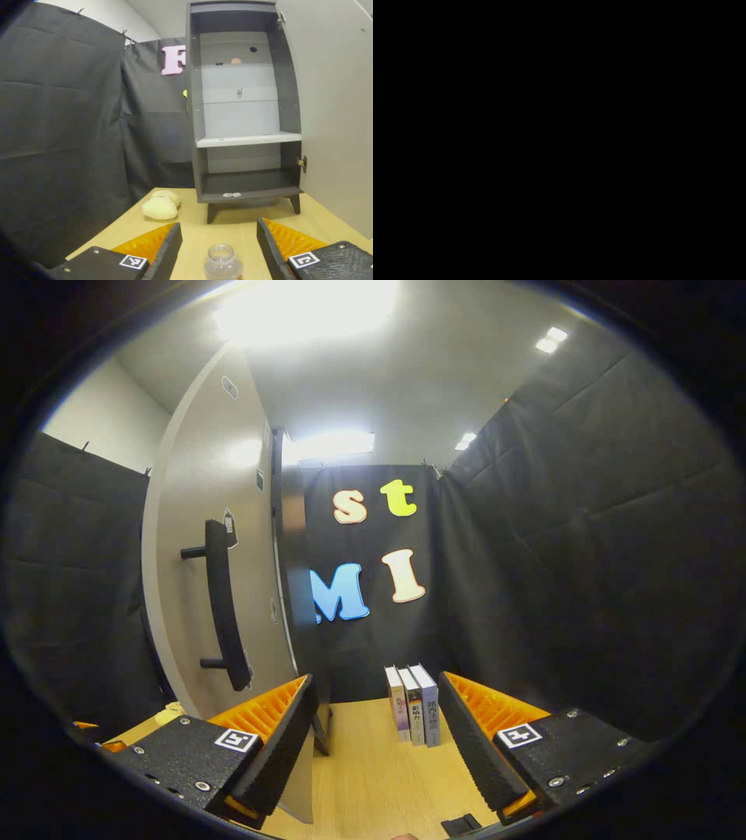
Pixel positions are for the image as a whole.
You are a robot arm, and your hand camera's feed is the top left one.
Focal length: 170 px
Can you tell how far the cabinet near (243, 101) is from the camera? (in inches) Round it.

The camera is 29 in from the cabinet near (243, 101).

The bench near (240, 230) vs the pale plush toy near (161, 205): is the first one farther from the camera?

No

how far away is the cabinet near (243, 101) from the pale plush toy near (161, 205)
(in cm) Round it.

Approximately 64 cm.

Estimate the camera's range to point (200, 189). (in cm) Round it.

Roughly 55 cm from the viewpoint.

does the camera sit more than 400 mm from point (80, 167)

Yes

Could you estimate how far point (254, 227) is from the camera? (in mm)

The camera is 492 mm from point (254, 227).

